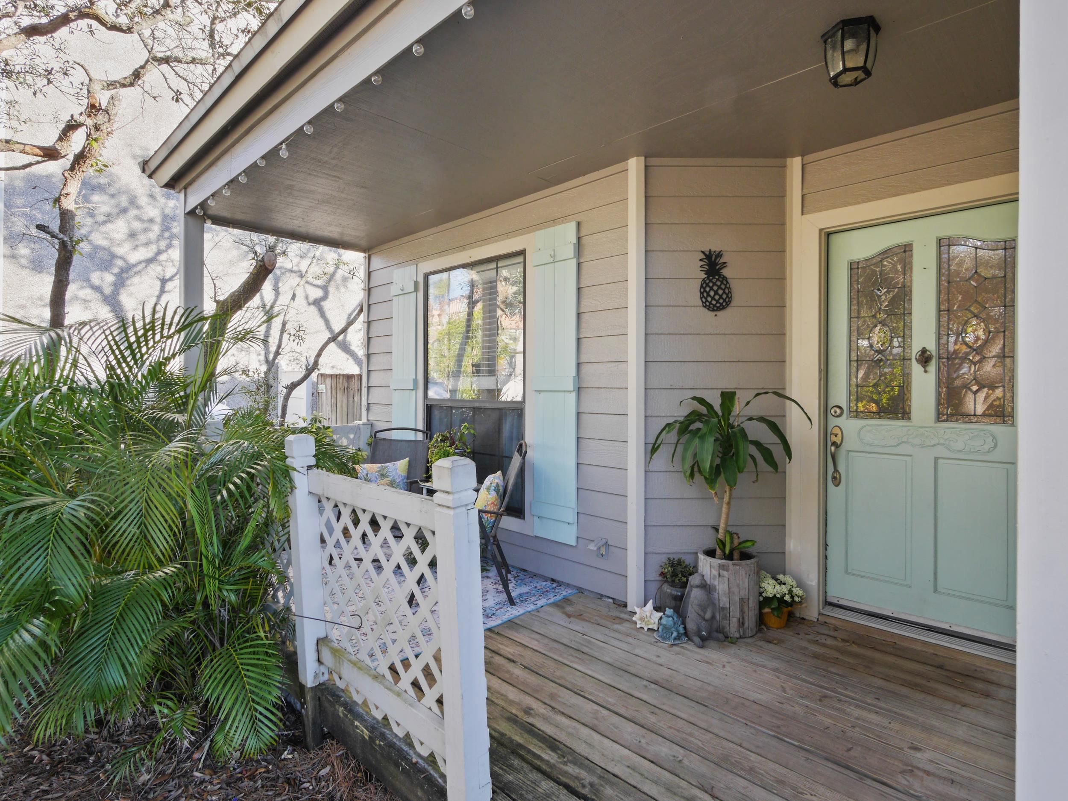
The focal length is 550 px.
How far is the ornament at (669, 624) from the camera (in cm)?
282.0
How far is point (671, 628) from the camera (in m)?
2.748
